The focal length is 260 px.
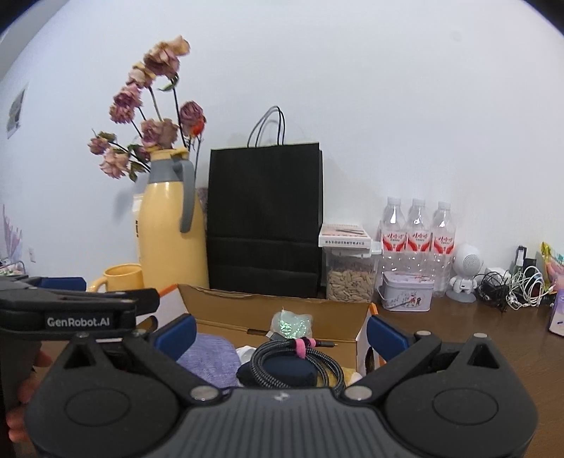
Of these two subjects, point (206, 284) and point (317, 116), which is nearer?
point (206, 284)

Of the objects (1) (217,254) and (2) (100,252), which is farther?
(2) (100,252)

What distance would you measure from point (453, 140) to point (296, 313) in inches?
22.08

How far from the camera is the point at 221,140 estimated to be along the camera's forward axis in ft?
2.093

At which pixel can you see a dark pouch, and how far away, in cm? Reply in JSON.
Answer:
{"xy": [278, 373], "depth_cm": 20.9}

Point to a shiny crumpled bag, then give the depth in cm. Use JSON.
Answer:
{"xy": [292, 323], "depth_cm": 34.6}

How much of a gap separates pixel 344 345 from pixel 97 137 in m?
0.760

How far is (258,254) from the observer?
563 mm

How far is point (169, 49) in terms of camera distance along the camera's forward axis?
32.1cm

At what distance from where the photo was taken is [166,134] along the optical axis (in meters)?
0.467

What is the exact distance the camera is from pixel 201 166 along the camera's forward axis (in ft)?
2.180

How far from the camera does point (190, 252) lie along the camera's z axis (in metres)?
0.470

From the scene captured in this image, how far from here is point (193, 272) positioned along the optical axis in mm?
482

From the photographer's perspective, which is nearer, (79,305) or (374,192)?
(79,305)

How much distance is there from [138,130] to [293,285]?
0.669 meters

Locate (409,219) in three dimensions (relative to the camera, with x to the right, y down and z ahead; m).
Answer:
(0.297, -0.081, 0.563)

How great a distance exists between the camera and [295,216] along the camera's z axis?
52.6cm

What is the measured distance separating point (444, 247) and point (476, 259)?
9.5cm

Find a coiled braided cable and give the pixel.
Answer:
(300, 363)

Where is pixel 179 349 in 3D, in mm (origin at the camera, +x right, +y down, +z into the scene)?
(-47, 43, 107)

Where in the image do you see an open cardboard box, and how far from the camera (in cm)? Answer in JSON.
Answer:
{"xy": [225, 302], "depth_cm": 42.0}

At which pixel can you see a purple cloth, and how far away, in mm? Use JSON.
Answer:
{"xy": [211, 359], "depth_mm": 303}
